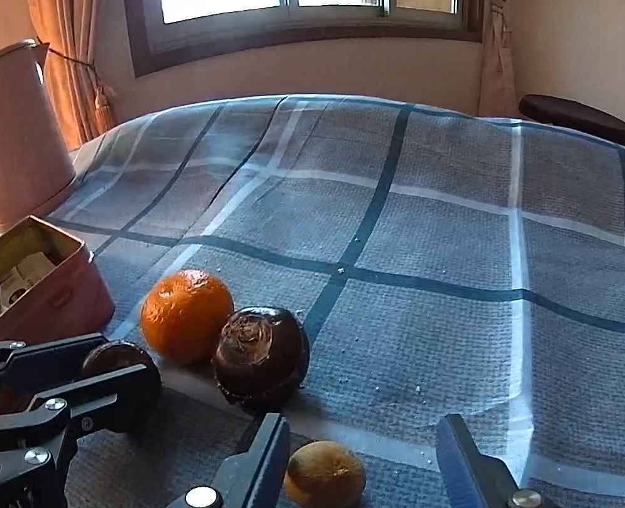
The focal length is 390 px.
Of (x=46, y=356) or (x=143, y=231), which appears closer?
(x=46, y=356)

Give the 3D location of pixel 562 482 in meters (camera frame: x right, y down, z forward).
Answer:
(0.092, 0.081, 0.101)

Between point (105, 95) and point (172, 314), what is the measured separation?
101.7cm

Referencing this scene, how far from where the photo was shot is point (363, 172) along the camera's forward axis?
0.311 metres

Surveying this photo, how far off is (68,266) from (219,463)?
13.9cm

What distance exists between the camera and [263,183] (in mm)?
320

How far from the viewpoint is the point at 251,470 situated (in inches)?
3.12

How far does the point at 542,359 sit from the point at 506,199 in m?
0.159

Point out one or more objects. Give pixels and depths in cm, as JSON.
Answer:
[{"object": "tablecloth", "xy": [482, 331], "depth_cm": 17.4}]

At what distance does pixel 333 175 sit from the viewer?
0.313 meters

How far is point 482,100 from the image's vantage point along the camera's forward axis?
2.005m

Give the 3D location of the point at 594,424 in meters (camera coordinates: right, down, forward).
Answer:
(0.120, 0.069, 0.120)

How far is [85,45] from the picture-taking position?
0.801 m

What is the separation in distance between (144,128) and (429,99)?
1.715m

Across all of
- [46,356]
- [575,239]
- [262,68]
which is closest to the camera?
[46,356]

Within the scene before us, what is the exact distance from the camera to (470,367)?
0.158 meters

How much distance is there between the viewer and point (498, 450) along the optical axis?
119mm
